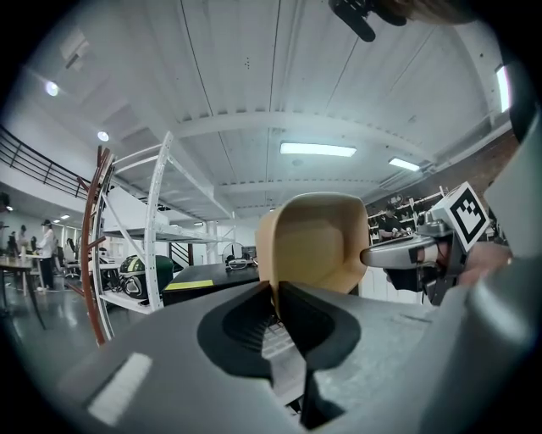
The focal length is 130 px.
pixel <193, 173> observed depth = 1998 mm
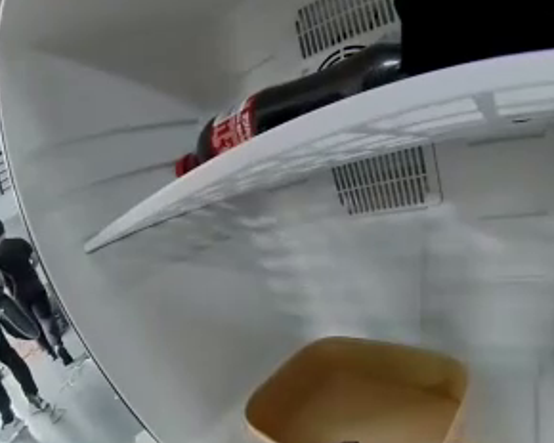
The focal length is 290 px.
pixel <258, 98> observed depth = 220 mm
